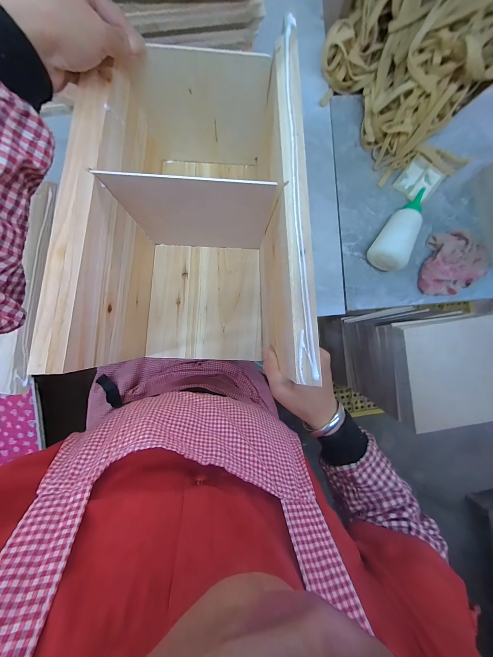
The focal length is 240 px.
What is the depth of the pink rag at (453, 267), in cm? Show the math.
Edge pixels: (420, 266), (489, 265)
True size ≈ 12.8 cm
Size in pixels = sqrt((489 - 420)^2 + (266 - 265)^2) = 69 px
Depth = focal length * true size / size in pixels = 240 * 12.8 / 69 = 44.5 cm
